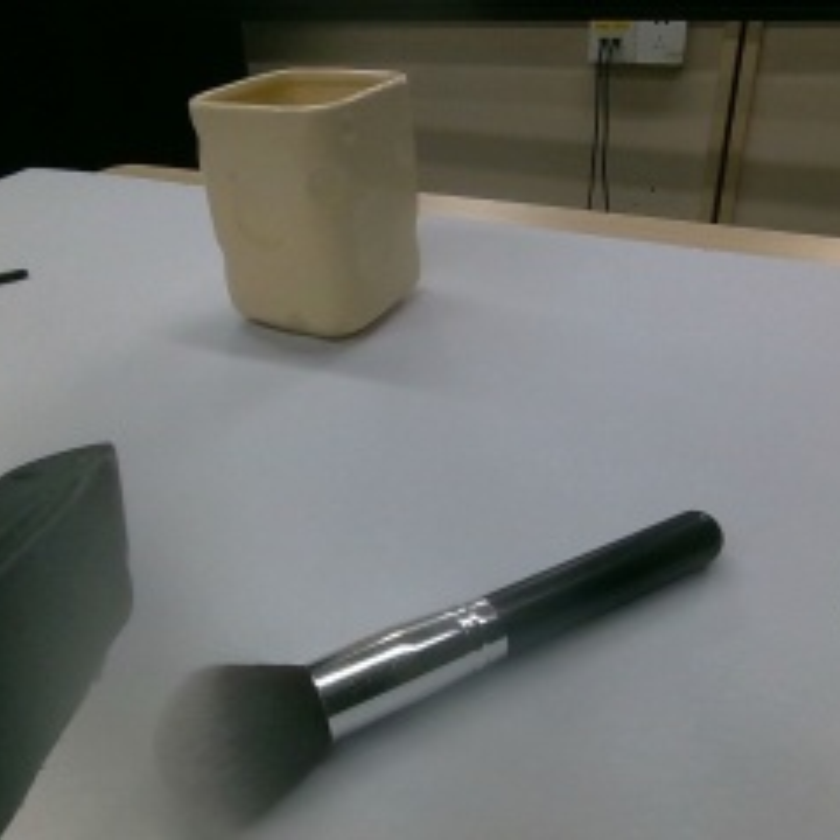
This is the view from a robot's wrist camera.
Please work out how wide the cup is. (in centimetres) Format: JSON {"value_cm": 9.4}
